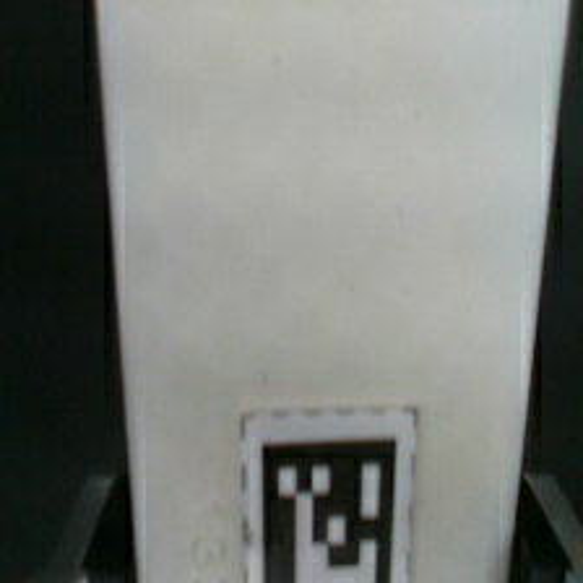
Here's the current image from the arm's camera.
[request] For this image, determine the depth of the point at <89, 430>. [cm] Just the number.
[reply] 23.9
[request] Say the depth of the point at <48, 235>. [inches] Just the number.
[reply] 8.7
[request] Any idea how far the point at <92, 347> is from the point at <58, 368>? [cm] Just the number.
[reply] 2.0
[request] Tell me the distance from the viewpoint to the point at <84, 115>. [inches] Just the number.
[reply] 8.4
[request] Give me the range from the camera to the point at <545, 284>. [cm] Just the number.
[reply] 25.1
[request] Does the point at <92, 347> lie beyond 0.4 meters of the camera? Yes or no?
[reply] No
